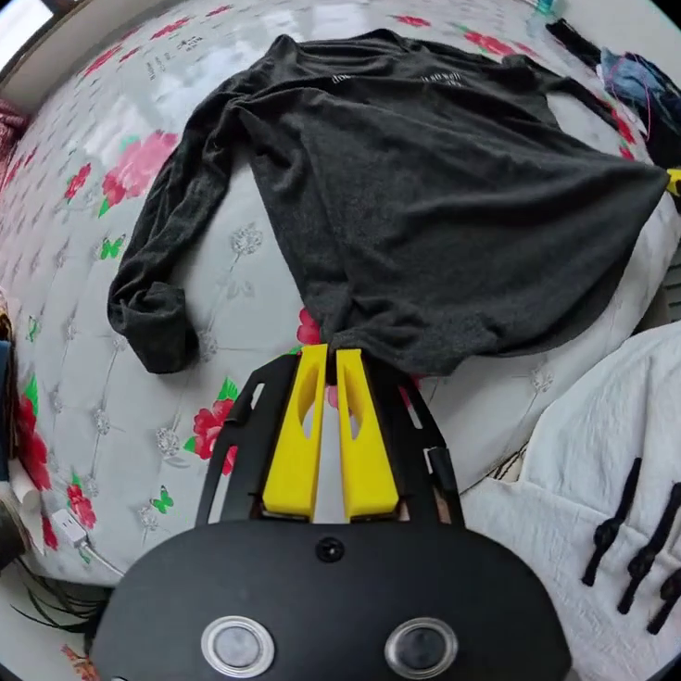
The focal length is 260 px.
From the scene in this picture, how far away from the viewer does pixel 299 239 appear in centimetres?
23.6

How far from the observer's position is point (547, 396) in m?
0.221

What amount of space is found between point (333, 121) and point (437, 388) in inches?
12.13

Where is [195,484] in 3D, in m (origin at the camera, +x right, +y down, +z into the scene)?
(-0.155, 0.152, 0.226)

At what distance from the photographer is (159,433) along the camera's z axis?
0.234 metres

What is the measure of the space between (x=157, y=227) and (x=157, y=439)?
235mm

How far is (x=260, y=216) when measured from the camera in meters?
0.246

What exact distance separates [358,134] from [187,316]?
0.880ft

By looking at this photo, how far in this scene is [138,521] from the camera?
219 millimetres

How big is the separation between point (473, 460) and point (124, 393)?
390 mm

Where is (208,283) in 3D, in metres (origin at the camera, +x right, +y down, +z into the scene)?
(-0.135, -0.058, 0.243)

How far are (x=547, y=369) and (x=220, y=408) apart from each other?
338mm

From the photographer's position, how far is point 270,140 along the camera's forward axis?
23.6cm

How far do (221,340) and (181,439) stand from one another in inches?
4.60

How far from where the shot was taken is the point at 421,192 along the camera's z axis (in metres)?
0.234

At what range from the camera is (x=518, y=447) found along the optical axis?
0.749 feet

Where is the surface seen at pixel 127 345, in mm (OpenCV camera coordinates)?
(-247, 4, 242)

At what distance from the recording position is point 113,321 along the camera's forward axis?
191mm
